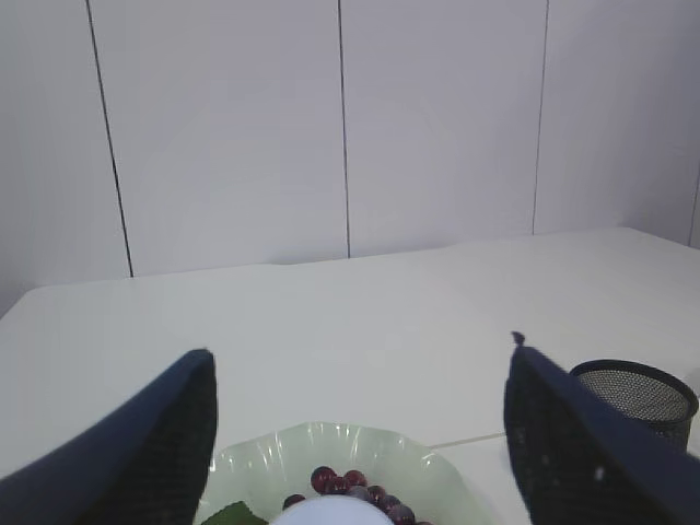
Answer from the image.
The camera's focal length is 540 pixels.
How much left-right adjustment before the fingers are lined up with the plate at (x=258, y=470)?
The side-to-side move that centers the gripper on the plate at (x=258, y=470) is 7.3 cm to the left.
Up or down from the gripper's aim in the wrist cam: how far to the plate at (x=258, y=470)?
In gripper coordinates, the vertical delta from the gripper's pointing axis to the plate at (x=258, y=470) is 23.4 cm down.
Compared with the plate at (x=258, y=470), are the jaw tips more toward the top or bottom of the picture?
The jaw tips are nearer the top of the picture than the plate at (x=258, y=470).
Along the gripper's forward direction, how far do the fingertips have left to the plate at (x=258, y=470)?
Moving straight along its axis, the tool tip reaches the level of the plate at (x=258, y=470) after 21.9 cm.
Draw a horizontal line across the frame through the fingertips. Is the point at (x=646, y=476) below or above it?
In the frame, the point at (x=646, y=476) is below the fingertips.
